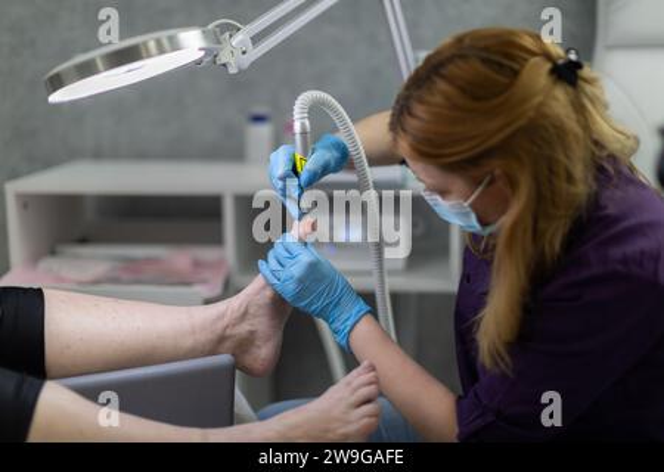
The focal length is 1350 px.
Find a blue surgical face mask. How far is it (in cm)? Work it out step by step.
Location: (461, 211)
Endpoints: (422, 195), (496, 226)
Size in the image = √((496 - 422)² + (226 - 195)²) = 80 px
Physical size ≈ 11.5 cm
Distance = focal length · physical size / size in the image = 1350 · 11.5 / 80 = 194.1 cm
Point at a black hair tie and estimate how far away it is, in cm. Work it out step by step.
Location: (568, 68)
Endpoints: (565, 81), (574, 49)
Size in the image = √((574 - 565)² + (81 - 49)²) = 33 px
Physical size ≈ 4.6 cm
Distance = focal length · physical size / size in the image = 1350 · 4.6 / 33 = 188.2 cm
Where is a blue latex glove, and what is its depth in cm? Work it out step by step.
Location: (313, 286)
Endpoints: (272, 248), (356, 323)
Size in the image = √((356 - 272)² + (323 - 248)²) = 113 px
Physical size ≈ 17.4 cm
Distance = focal length · physical size / size in the image = 1350 · 17.4 / 113 = 207.9 cm
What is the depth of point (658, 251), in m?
1.845
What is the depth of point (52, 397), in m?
1.841
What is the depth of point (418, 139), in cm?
185.3
